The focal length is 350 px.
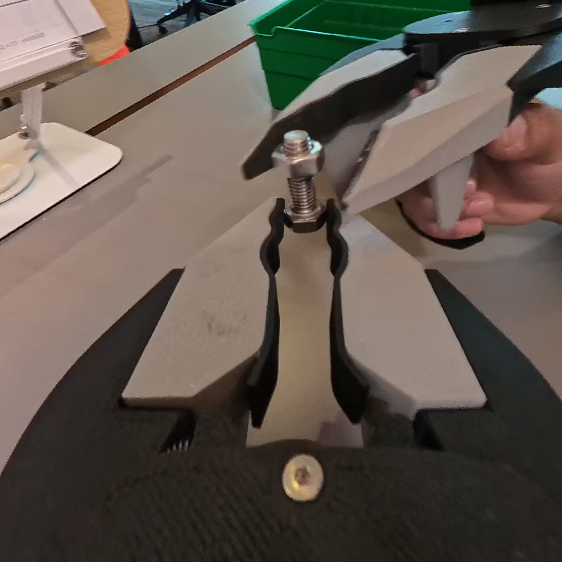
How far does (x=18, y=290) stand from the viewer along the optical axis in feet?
0.97

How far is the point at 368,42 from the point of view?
1.005 ft

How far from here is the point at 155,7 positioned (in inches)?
128.62

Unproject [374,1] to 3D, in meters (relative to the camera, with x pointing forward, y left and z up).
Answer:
(0.440, -0.133, 0.400)

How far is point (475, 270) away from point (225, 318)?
24.7 cm

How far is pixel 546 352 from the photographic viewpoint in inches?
8.84

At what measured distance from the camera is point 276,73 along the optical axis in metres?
0.39

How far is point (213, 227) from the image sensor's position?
32.0cm

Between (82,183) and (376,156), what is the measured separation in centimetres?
36.6

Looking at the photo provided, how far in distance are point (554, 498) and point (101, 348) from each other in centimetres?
8.3

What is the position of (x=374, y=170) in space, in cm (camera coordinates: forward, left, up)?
(9.2, -2.6, 3.1)

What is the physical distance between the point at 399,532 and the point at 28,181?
0.44 metres

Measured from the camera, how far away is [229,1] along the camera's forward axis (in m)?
3.07

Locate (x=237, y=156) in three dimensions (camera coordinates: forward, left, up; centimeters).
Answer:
(38.3, 4.8, 14.3)

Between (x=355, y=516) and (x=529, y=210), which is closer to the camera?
(x=355, y=516)

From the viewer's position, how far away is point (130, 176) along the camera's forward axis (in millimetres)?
375

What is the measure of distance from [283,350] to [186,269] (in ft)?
0.52

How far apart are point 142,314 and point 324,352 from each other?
17.2 cm

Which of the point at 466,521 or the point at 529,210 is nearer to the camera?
the point at 466,521

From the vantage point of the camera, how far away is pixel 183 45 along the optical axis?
599 mm
